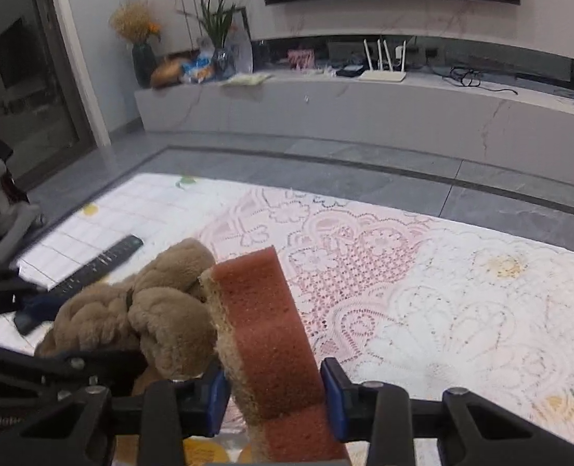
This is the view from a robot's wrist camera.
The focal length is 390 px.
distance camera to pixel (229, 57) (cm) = 204.1
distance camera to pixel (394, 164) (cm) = 156.0
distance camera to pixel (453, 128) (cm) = 147.4
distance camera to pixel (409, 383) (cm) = 29.8
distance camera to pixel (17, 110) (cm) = 211.2
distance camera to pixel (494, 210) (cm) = 120.1
